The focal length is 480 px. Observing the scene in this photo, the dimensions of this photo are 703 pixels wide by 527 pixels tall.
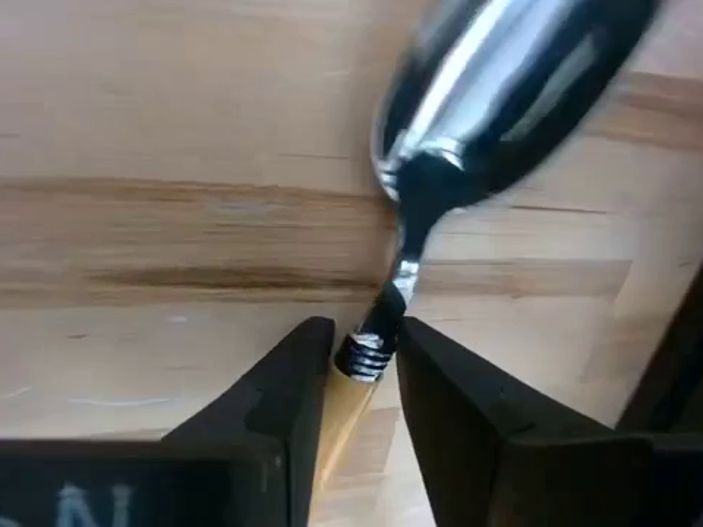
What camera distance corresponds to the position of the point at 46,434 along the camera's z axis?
8.9cm

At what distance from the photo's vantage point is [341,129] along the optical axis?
0.256 feet

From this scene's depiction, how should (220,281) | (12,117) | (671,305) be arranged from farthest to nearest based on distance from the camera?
(671,305) → (220,281) → (12,117)

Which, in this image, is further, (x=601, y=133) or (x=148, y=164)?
(x=601, y=133)

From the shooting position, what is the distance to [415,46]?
7.3cm

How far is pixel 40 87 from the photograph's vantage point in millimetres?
63

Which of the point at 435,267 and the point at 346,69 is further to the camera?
the point at 435,267

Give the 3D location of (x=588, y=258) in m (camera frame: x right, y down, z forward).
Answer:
(0.052, -0.001, 0.108)

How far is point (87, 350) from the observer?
8.3cm

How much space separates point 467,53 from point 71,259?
72 millimetres

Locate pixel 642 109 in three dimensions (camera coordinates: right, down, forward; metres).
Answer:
(0.055, -0.029, 0.093)

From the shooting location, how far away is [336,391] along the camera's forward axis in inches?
3.76

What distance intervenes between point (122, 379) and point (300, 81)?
0.210 feet

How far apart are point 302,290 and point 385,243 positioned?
1.8cm

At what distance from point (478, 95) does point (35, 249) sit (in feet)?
0.25

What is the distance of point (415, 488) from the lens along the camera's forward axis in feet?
0.45

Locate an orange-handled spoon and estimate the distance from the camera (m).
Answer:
(434, 220), 0.087 m

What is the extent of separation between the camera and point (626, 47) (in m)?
0.09
